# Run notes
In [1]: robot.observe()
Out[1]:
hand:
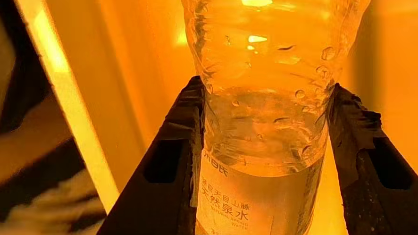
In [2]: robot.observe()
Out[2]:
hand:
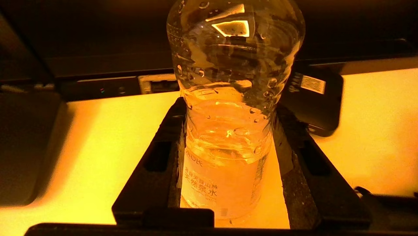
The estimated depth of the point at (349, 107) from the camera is 9.8 inches.
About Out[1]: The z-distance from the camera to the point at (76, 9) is 8.8 inches.
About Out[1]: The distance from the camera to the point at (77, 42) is 8.7 inches.
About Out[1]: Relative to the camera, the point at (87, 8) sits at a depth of 9.2 inches.
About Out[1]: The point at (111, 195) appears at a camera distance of 9.6 inches.
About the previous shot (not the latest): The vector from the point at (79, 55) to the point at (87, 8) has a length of 1.6 inches.
